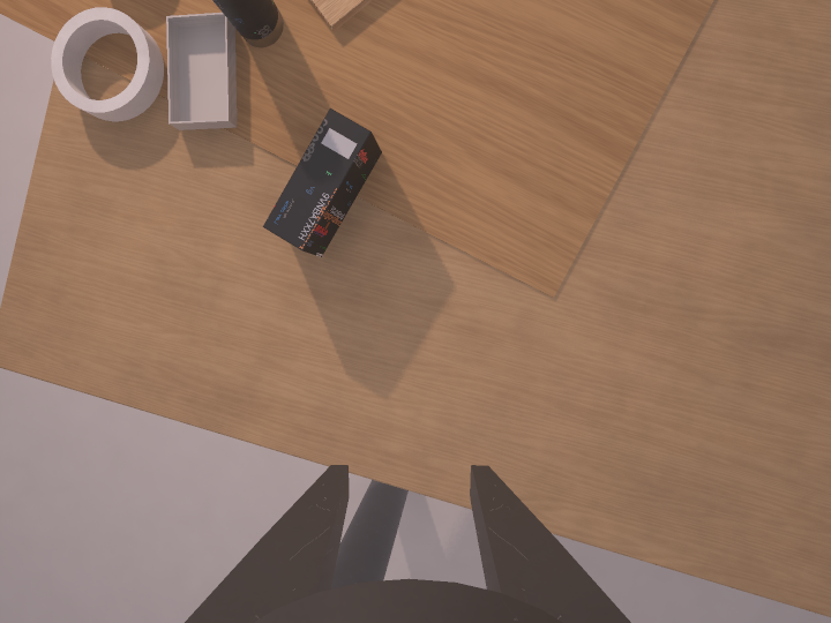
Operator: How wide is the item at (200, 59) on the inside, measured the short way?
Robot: 5.6 centimetres
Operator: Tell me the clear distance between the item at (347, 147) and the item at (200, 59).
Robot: 9.6 centimetres
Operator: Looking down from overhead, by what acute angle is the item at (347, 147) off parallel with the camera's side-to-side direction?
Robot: 59°
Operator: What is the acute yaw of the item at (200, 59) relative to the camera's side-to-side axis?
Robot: 89°
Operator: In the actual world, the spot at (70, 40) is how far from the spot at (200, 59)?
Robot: 12.2 centimetres
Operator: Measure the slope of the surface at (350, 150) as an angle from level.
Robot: 1°
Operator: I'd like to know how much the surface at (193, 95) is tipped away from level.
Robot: 0°
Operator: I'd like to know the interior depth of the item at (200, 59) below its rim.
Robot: 1.7 centimetres
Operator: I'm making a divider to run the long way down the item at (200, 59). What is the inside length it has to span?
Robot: 9.8 centimetres
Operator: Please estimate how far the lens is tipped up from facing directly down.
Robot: 5°
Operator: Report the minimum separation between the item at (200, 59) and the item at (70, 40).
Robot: 1.4 centimetres
